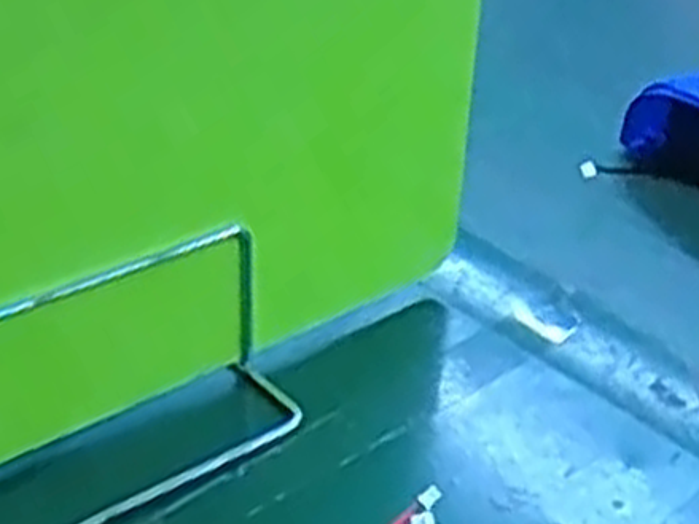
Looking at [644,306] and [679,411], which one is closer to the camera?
[679,411]

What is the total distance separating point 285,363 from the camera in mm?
568

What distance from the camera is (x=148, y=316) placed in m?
0.51

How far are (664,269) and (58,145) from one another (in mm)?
307

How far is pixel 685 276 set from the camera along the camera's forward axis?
2.083 ft

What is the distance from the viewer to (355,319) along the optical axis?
59.7cm

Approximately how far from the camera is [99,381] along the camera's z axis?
51.3cm

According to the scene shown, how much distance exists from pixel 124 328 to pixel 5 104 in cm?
10.0

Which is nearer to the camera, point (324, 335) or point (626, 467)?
point (626, 467)

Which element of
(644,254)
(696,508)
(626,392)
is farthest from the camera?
(644,254)

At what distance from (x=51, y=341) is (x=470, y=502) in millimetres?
174

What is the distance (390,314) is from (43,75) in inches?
8.44

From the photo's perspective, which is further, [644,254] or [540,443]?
[644,254]

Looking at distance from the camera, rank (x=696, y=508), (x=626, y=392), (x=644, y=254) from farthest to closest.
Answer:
(x=644, y=254) > (x=626, y=392) > (x=696, y=508)

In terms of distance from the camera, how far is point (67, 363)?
50.1 centimetres

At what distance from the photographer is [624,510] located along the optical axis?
1.623 ft

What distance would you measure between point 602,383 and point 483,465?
3.23 inches

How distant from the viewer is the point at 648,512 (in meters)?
0.49

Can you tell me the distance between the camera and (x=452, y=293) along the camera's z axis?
2.000ft

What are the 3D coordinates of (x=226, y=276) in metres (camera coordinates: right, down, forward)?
(-0.050, 0.006, 0.516)

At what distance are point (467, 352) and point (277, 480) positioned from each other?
0.393 feet

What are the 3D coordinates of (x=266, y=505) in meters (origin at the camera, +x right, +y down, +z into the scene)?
(-0.031, 0.093, 0.490)

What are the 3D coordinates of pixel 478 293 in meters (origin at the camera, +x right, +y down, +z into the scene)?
(0.063, 0.015, 0.607)
